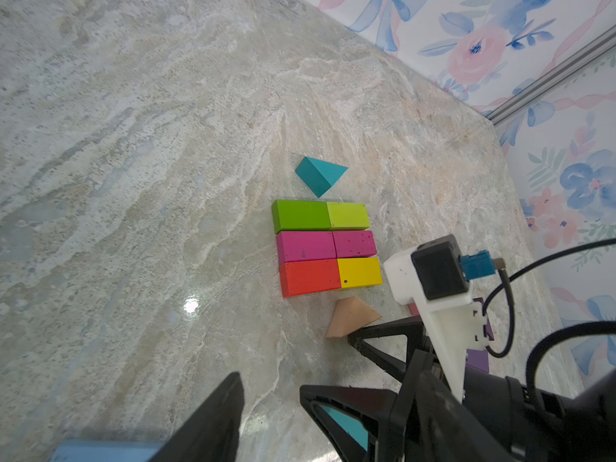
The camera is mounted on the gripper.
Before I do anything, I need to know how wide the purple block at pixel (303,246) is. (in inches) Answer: 1.1 in
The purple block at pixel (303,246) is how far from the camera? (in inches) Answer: 10.1 in
